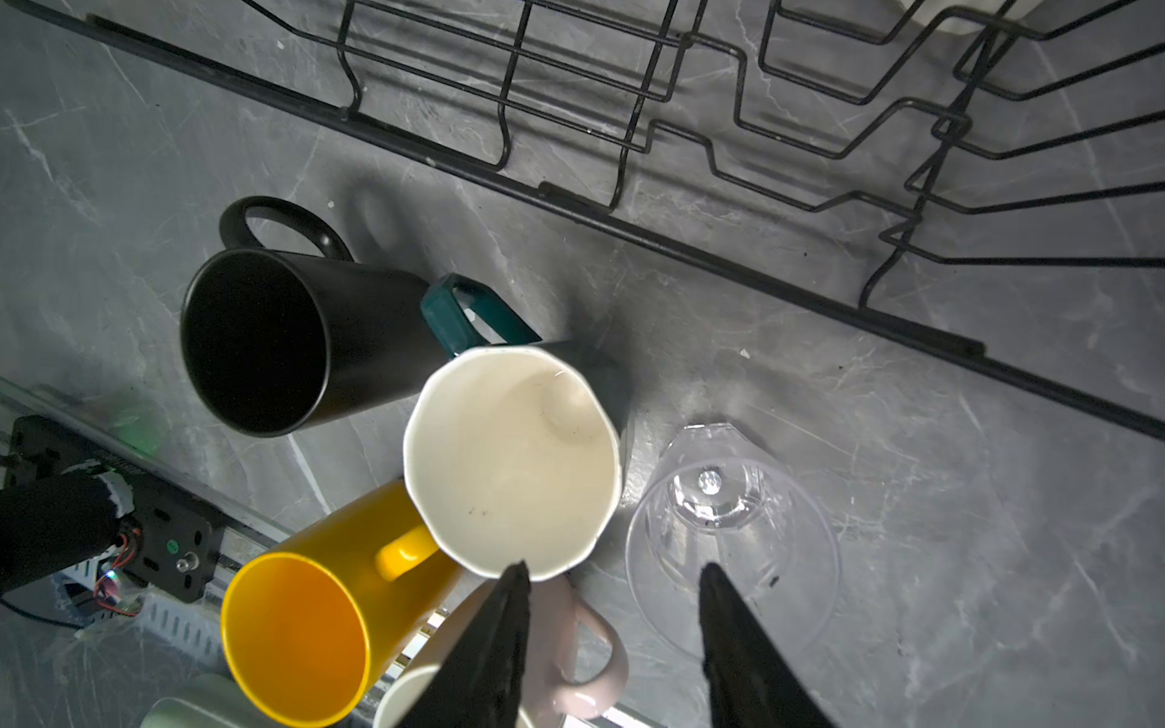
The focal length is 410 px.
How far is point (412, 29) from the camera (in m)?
0.254
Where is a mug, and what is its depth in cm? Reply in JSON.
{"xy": [325, 608], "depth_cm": 22.7}
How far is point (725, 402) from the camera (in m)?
0.244
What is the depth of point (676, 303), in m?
0.243
